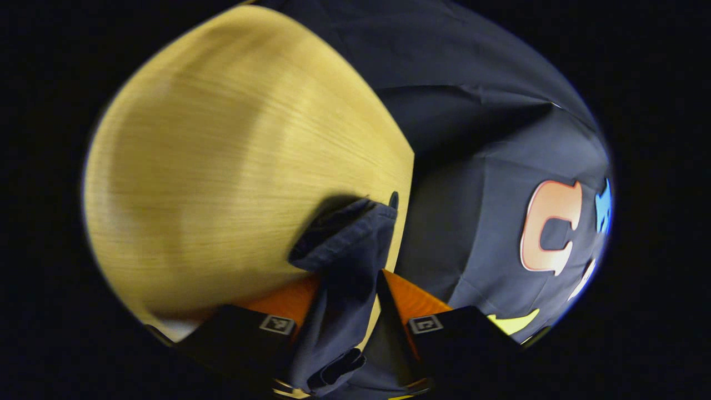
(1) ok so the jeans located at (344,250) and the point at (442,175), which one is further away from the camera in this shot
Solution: point at (442,175)
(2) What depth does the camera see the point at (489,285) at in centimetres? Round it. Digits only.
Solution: 29
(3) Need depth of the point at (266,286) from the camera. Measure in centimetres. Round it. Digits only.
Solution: 8
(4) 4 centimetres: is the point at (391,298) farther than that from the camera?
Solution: yes
